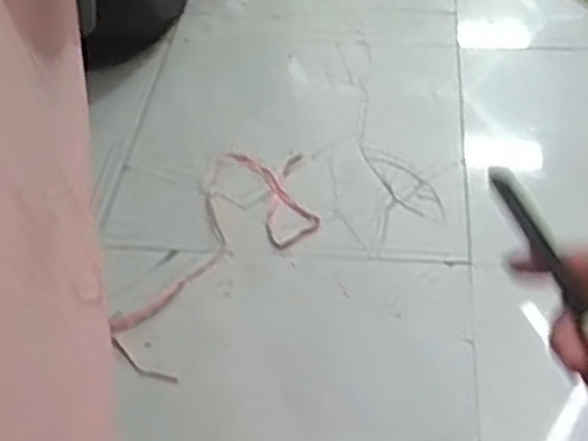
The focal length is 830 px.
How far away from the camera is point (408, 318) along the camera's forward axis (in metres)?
1.209

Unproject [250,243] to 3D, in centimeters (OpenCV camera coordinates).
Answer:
(-7.0, 3.7, 132.7)

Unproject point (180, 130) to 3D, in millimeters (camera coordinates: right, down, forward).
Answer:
(-210, -168, 1548)

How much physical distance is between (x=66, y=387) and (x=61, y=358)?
0.038 metres

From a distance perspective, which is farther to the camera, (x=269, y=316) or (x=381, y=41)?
(x=381, y=41)

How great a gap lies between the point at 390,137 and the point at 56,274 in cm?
66.2

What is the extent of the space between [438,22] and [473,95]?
0.542 feet

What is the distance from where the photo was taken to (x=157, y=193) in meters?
1.414

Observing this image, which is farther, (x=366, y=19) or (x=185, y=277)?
(x=366, y=19)

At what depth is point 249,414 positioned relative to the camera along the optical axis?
1.107 m

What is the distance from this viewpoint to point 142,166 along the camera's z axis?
1470mm

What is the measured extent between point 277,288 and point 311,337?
0.349ft

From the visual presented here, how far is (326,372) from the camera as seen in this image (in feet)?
3.783

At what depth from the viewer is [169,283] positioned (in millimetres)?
1270

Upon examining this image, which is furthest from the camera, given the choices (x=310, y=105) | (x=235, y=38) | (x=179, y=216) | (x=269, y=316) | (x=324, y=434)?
(x=235, y=38)

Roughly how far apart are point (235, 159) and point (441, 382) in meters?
0.560

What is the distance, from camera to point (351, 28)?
177.1cm

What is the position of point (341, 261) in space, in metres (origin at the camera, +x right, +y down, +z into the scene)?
(0.073, 0.064, 1.296)

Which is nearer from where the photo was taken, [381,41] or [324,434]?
[324,434]

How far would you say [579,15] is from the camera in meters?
1.736

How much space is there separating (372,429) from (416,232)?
1.193ft

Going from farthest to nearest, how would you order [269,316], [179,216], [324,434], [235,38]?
1. [235,38]
2. [179,216]
3. [269,316]
4. [324,434]

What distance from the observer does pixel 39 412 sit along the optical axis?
102.3 centimetres
